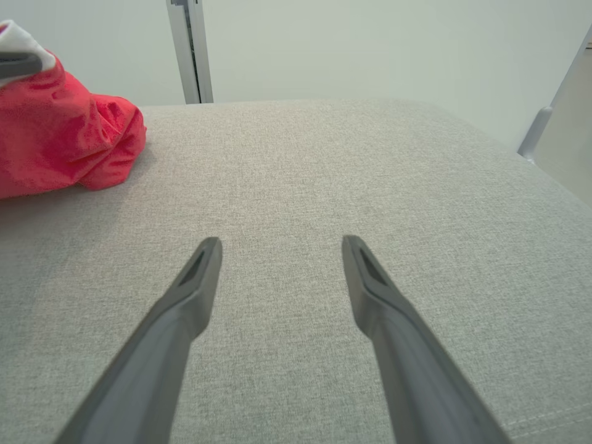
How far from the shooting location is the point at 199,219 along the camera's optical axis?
24.6 centimetres

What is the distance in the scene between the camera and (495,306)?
0.713 feet

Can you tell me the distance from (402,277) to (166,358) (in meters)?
0.193

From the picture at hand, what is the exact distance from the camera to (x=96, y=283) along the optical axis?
0.644 ft

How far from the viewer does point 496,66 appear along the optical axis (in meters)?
0.836

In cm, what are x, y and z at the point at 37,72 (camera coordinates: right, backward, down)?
(-15.6, -16.6, -9.1)

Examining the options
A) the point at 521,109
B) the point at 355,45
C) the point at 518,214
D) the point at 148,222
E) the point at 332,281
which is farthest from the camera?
the point at 521,109

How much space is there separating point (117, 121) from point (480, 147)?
408mm

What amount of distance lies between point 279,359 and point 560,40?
1091mm

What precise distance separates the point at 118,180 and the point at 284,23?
0.630 m

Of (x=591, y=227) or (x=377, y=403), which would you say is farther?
(x=591, y=227)

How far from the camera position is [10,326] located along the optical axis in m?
0.171

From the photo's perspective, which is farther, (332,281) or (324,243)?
(324,243)

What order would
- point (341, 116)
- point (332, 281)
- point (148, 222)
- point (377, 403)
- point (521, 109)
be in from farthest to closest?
point (521, 109) > point (341, 116) > point (148, 222) > point (332, 281) > point (377, 403)

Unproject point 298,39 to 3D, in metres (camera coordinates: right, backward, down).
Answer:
(0.007, -0.733, -0.443)

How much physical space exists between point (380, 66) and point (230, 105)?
523mm

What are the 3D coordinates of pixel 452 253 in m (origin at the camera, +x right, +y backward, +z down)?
(0.121, -0.246, 0.024)

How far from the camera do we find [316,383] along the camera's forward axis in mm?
176

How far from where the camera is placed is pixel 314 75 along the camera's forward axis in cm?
79.6

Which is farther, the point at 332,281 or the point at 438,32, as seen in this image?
the point at 438,32

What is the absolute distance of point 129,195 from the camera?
0.849ft

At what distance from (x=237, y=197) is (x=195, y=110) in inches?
9.20

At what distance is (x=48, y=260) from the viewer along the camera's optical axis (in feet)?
0.671
